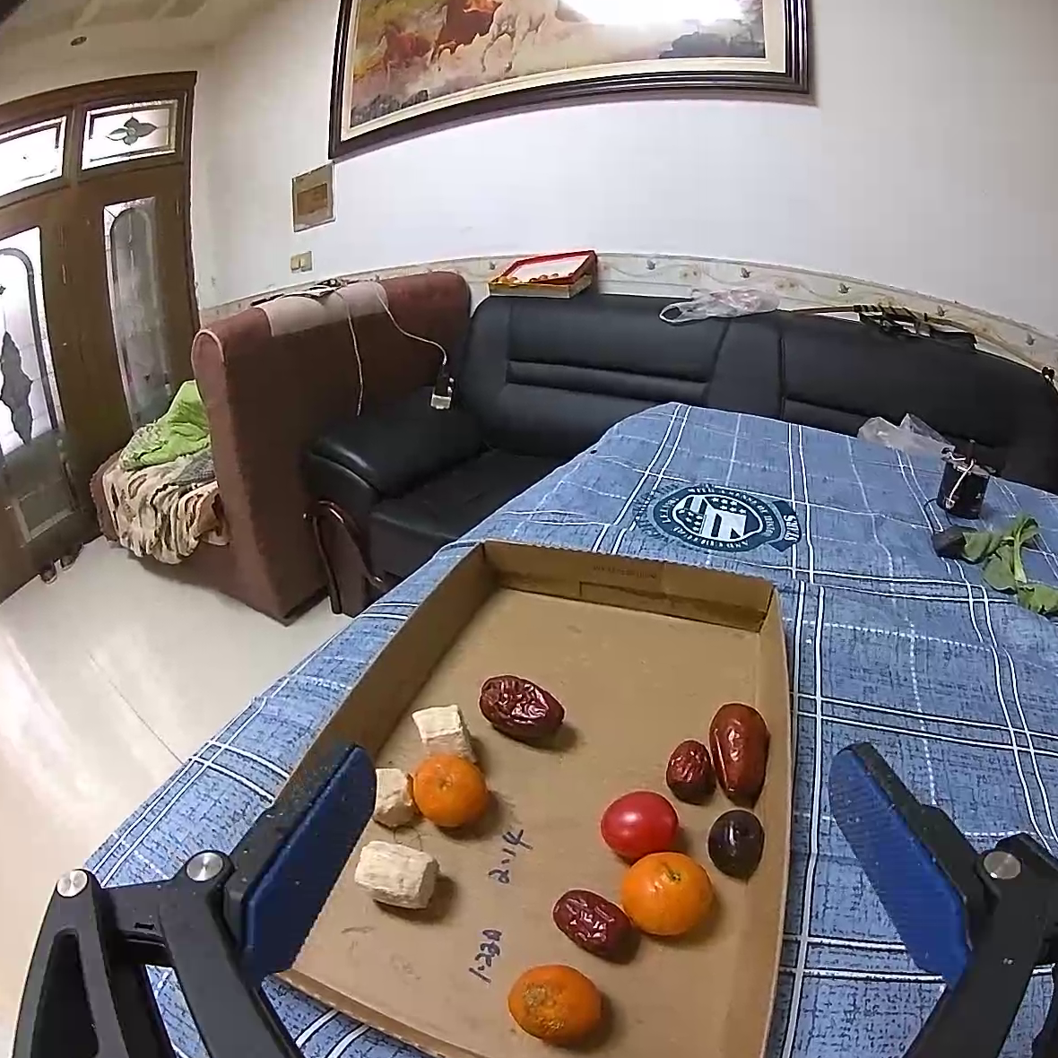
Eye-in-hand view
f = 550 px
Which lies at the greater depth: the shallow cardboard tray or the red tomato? The shallow cardboard tray sits farther back.
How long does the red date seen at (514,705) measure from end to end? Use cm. It's 4.3 centimetres long.
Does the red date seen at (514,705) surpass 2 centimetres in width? yes
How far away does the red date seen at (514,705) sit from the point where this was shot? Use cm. About 26.4 centimetres from the camera.
